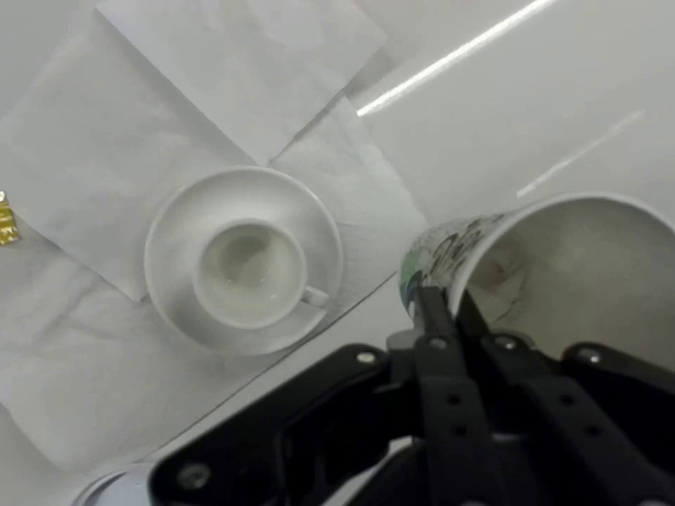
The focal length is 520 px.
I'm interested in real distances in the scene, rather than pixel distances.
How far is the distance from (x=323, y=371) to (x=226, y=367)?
24.0 centimetres

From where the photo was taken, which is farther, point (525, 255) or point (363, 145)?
point (363, 145)

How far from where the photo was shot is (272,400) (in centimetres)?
10.5

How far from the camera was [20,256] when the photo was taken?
30.8cm

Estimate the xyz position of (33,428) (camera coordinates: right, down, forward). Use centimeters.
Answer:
(-18.8, 10.9, 32.4)

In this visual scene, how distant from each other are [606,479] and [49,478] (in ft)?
1.199

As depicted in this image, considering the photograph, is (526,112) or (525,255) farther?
(526,112)

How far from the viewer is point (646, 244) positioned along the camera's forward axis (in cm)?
17.2

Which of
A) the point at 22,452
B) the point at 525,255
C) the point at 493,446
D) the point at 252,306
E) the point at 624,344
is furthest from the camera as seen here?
the point at 22,452

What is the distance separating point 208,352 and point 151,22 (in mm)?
199

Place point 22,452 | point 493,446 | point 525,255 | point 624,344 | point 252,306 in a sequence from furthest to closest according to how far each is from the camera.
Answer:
point 22,452 > point 252,306 > point 525,255 > point 624,344 > point 493,446

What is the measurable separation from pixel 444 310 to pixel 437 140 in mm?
221

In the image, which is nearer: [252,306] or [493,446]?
[493,446]

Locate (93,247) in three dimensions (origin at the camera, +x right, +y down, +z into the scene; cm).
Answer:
(-14.6, -0.4, 31.4)

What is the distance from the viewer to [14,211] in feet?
0.992

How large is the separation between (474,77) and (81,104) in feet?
0.801

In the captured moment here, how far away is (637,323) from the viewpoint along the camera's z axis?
0.602ft

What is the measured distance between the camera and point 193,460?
0.089 m

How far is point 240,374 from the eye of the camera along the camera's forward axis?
0.343 metres

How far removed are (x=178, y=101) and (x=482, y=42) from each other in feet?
0.653

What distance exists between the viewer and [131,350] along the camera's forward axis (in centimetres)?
32.5

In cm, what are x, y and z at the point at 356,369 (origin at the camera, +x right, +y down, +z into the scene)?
(0.4, 2.6, 11.5)

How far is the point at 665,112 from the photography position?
38.4 cm
